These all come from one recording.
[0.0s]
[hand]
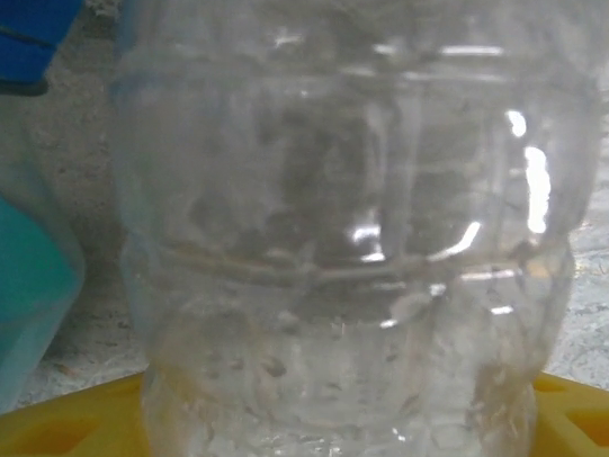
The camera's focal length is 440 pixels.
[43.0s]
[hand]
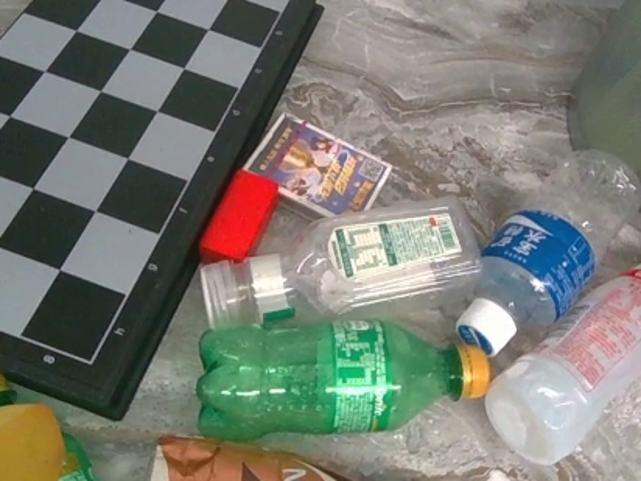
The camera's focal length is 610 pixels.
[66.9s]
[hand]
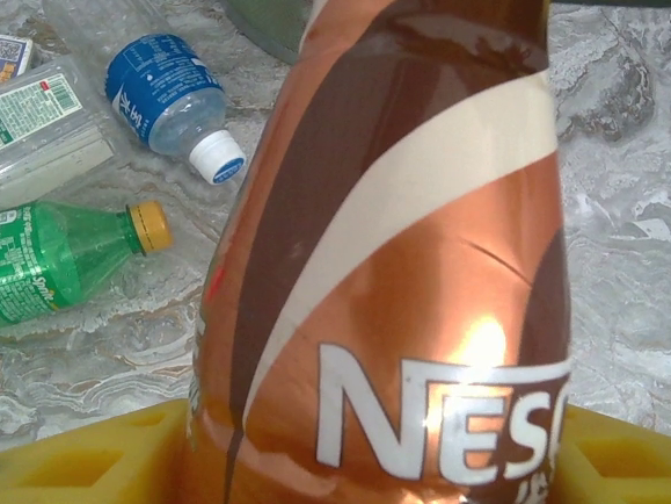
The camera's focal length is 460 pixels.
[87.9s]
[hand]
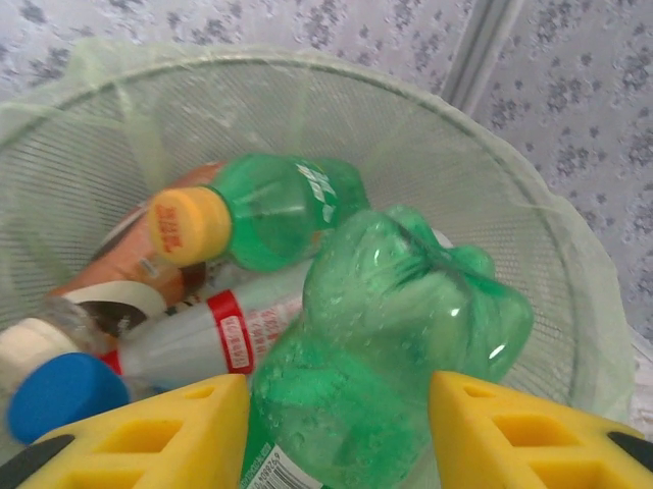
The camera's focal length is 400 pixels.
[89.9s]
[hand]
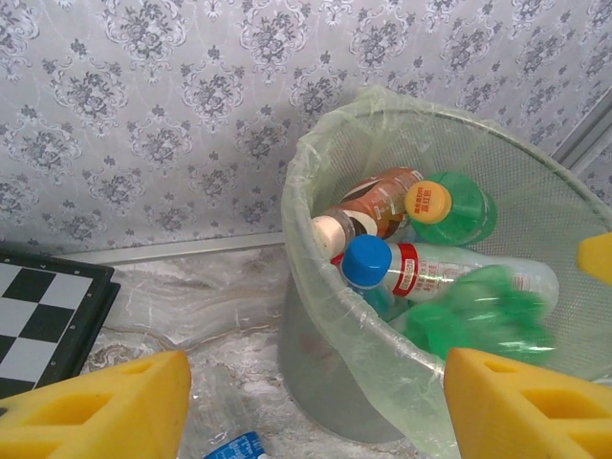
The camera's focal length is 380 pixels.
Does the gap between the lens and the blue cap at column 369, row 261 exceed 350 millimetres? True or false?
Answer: False
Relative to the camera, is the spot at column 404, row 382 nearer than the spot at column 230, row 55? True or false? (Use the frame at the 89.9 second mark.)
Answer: True
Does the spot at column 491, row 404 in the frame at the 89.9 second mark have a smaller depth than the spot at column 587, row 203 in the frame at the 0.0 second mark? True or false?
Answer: True
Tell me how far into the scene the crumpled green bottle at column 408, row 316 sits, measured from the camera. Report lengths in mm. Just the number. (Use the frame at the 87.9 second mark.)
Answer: 104
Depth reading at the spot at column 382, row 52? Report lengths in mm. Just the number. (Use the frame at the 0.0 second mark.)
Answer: 95
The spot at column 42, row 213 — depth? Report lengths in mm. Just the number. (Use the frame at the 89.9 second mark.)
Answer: 453
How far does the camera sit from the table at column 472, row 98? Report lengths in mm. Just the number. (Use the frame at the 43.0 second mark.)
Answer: 486
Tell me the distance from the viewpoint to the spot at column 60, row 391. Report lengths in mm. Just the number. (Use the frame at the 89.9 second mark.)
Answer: 70
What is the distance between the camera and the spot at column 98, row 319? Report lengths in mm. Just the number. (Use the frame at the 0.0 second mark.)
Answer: 109
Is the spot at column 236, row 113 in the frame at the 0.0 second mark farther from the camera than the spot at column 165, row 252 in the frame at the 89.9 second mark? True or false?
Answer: False
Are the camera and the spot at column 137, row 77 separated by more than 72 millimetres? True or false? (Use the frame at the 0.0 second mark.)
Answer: True
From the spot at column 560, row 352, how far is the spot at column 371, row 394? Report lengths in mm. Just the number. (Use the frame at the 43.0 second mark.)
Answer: 113
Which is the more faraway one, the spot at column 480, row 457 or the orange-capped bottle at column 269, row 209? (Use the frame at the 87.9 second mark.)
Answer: orange-capped bottle at column 269, row 209
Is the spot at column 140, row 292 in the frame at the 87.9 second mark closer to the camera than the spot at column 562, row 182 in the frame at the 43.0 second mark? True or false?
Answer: True
